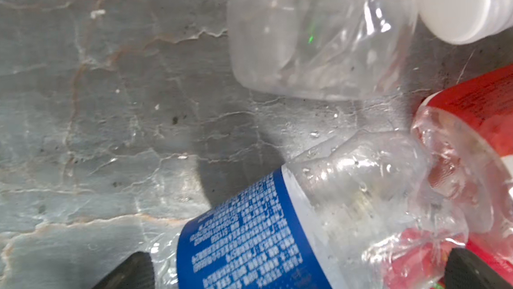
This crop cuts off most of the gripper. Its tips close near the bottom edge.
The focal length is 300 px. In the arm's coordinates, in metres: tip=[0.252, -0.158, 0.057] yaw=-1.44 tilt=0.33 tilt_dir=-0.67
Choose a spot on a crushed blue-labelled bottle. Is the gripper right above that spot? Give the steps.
Crushed blue-labelled bottle: at (266, 264)
Spot straight below the gripper: (298, 273)
Error right in the image ~ -0.011 m
Error up in the image ~ 0.010 m
Image right, in the arm's axes = (cos(yaw), sin(yaw)) = (cos(-1.44), sin(-1.44)) = (0.130, -0.991)
Image up, in the arm's axes = (-sin(yaw), cos(yaw)) = (0.991, 0.130)
Move = error right * image right + error up * image up = -0.011 * (0.130, -0.991) + 0.010 * (0.991, 0.130) = (0.008, 0.012) m
New position = tip + move = (0.252, -0.158) + (0.008, 0.012) = (0.260, -0.146) m
Distance to move = sqrt(0.008**2 + 0.012**2) = 0.014 m
Lined up (within 0.02 m)? 0.014 < 0.02, so yes
